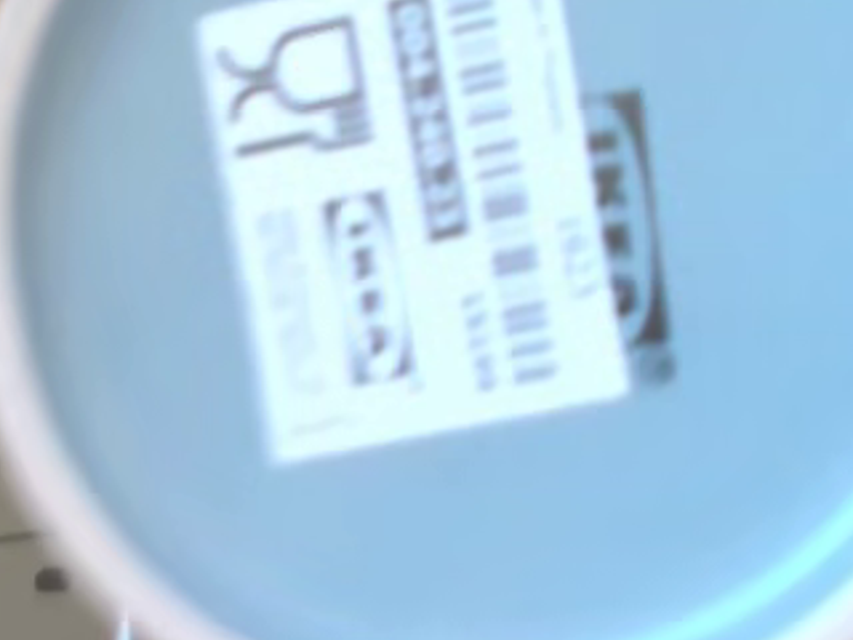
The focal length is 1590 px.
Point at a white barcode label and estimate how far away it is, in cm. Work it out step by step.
Location: (398, 129)
Edge pixels: (233, 232), (587, 169)
Apparent size = sqrt((587 - 233)**2 + (232 - 169)**2) = 360 px
Real size ~ 2.6 cm
Distance = focal length * real size / apparent size = 1590 * 2.6 / 360 = 11.5 cm
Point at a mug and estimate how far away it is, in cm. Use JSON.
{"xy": [494, 174], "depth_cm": 11.5}
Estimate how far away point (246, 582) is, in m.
0.115
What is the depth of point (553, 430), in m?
0.114
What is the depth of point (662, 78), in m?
0.113
